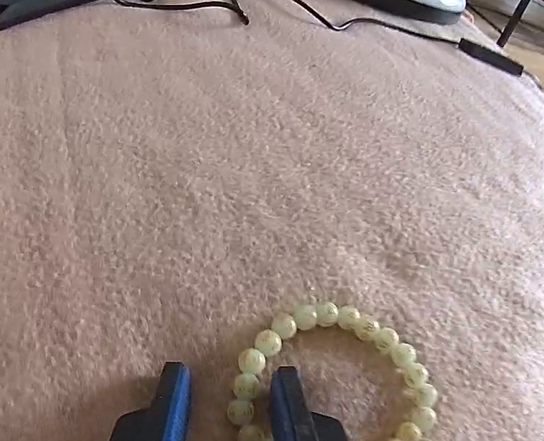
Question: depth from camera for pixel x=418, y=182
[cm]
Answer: Approx. 19.5 cm

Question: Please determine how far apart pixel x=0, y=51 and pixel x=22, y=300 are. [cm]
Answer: Approx. 15.0 cm

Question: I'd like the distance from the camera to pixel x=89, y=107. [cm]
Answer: Approx. 17.3 cm

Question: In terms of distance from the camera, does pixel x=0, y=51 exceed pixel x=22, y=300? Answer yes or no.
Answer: Yes

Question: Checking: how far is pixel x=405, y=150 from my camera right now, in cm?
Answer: Approx. 21.0 cm

